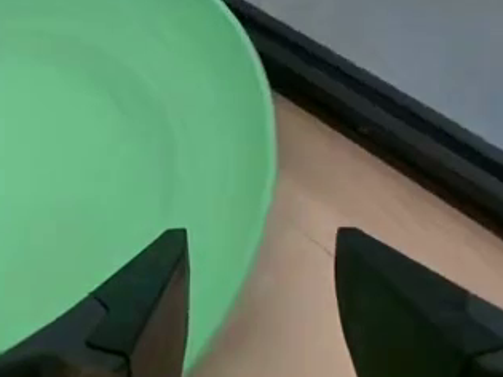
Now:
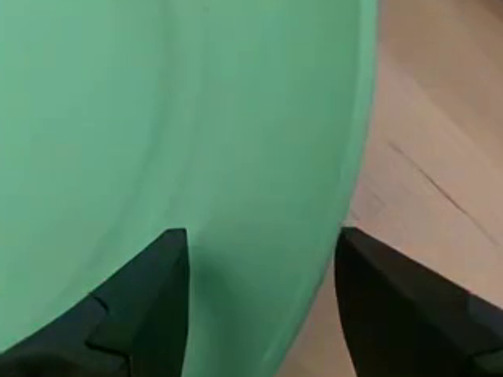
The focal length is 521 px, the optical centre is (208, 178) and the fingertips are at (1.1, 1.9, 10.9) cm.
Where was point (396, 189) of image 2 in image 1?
[290, 249]
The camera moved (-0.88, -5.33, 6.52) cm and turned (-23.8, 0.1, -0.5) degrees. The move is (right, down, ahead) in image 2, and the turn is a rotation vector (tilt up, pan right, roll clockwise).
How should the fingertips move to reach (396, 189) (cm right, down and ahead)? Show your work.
Same point in image 1: (290, 249)
Lens distortion: small
With the camera's turn undone = (290, 249) rotated by (23.8, -0.1, 0.5) degrees = (292, 29)
Parallax in y = 29 − 189 = -160 px
Pixels from centre = 29 − 178 = -149 px
Depth = (focal length × move down − pixels from centre × move ahead) ÷ parallax = (521 × (-5.33) − (-149) × 6.52) ÷ (-160) = (-2776.93 − (-971.48)) ÷ (-160) = -1805.45 ÷ (-160) = 11.3 cm
Right of the camera = (x − centre x) × depth ÷ focal length = (396 − 208) × 11.3 ÷ 521 = 4.1 cm
Down from the camera = (y − centre y) × depth ÷ focal length = (189 − 178) × 11.3 ÷ 521 = 0.2 cm
From the fingertips = (right, down, depth) − fingertips = (4.1, 0.2, 11.3) − (1.1, 1.9, 10.9) = (3.0, -1.7, 0.4) cm
Between the fingers? maybe
